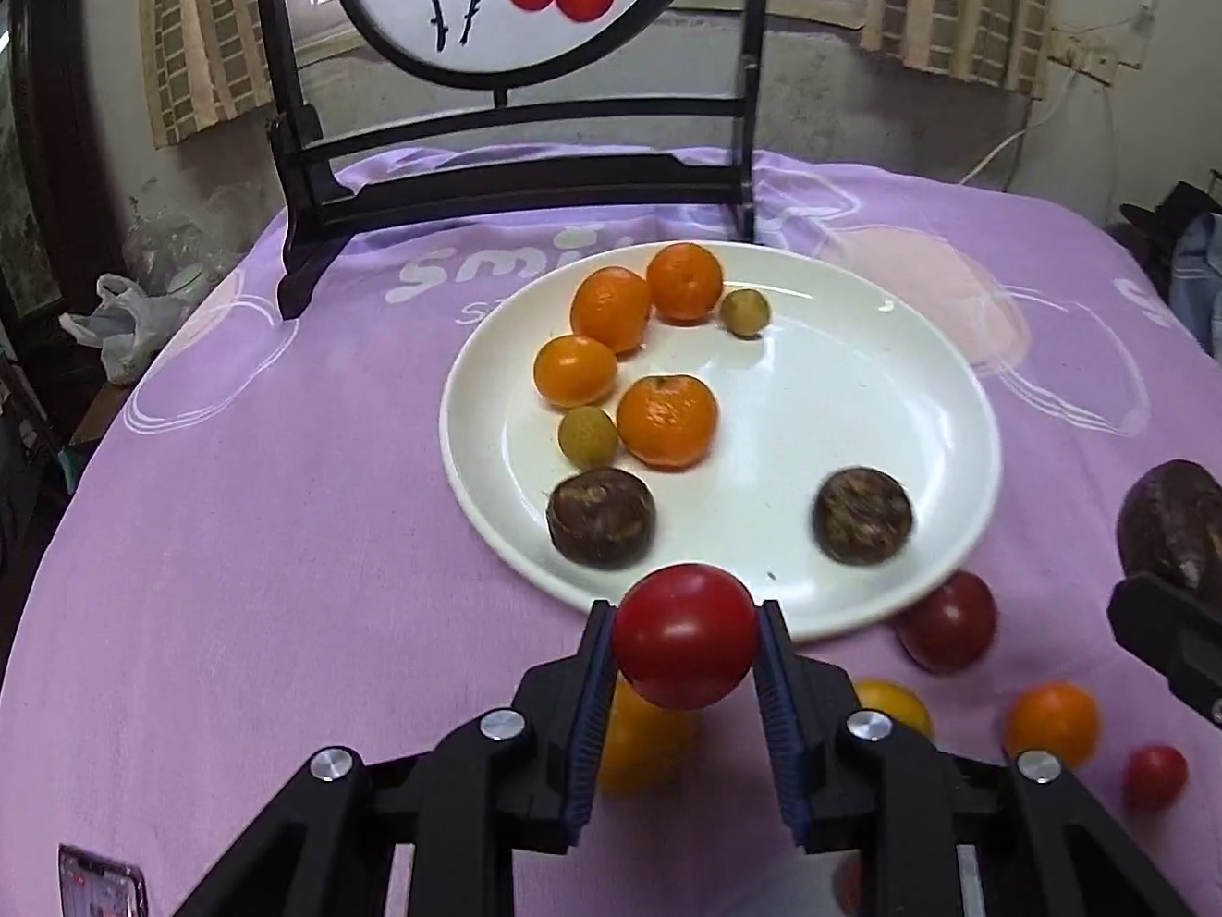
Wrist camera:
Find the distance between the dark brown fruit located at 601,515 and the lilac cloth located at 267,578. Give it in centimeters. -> Approximately 16.1 cm.
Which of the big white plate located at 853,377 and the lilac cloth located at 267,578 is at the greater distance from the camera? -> The big white plate.
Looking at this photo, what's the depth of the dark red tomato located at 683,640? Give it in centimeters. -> Approximately 10.1 cm.
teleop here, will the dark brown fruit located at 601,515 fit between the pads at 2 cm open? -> No.
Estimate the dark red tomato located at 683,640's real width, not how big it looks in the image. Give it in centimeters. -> Approximately 2.8 cm.
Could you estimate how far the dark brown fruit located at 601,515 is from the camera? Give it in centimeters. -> Approximately 20.3 cm.
